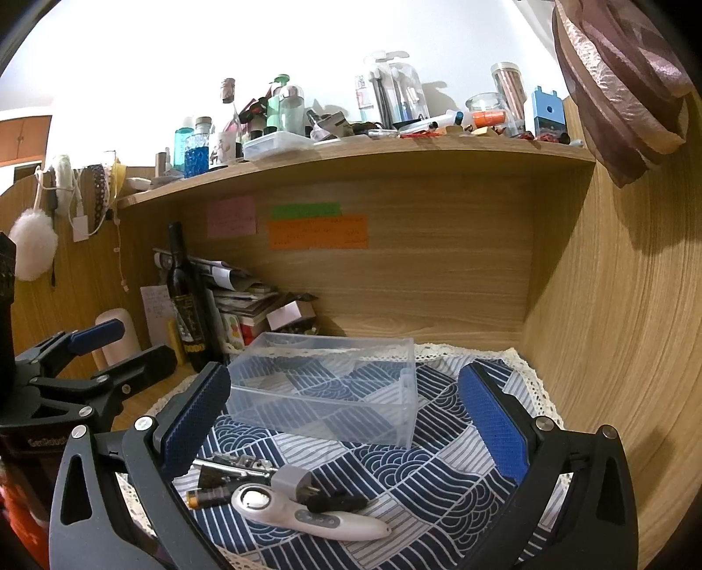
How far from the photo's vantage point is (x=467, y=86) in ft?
1.17

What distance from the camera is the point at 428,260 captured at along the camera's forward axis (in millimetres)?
471

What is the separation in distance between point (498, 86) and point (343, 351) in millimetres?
535

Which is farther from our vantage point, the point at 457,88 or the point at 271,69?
the point at 271,69

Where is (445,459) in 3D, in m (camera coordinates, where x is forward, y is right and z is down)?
(0.256, 0.118, 0.195)

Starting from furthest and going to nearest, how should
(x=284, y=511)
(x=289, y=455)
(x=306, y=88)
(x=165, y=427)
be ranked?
1. (x=306, y=88)
2. (x=289, y=455)
3. (x=284, y=511)
4. (x=165, y=427)

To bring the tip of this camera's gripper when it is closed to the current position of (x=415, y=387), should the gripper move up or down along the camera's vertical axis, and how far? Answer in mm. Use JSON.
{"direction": "down", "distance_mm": 72}

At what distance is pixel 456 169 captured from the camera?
34.8 cm

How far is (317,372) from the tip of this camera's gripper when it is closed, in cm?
34.5

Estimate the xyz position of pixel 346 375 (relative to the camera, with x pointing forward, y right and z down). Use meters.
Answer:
(0.441, 0.003, 0.141)

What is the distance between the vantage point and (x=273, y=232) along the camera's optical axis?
0.54 metres

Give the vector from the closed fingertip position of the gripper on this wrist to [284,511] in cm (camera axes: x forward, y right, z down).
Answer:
(5.3, -5.6, 16.4)

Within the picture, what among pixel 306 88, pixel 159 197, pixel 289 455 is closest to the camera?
pixel 289 455

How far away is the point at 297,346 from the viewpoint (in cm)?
46.8

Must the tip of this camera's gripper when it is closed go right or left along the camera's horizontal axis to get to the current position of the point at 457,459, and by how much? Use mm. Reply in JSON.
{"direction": "right", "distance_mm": 131}

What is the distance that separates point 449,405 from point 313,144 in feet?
1.25

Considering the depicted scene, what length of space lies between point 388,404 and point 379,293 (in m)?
0.28

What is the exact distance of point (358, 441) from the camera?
0.970ft

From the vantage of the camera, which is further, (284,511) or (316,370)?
(316,370)

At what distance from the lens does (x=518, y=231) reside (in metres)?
0.41

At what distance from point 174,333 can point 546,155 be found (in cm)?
66.2

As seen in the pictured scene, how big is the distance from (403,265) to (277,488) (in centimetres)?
40.7

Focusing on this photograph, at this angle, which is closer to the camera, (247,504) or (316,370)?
(247,504)

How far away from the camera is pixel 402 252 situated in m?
0.48

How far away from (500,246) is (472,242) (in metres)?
0.06

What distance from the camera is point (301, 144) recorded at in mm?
264

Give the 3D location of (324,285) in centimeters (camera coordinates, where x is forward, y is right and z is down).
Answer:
(54.2, -4.0, -1.3)
